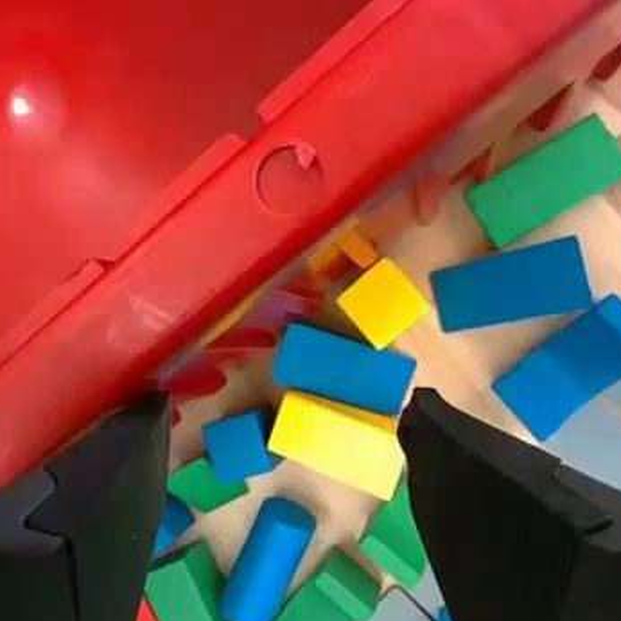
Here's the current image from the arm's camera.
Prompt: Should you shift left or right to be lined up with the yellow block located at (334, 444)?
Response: Right

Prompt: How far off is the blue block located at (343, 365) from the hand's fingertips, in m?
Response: 0.171m

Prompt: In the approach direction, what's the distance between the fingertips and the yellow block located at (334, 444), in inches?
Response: 5.2in

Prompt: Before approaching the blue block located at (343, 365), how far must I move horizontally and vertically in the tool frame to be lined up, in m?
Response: Right 0.037m / down 0.062m

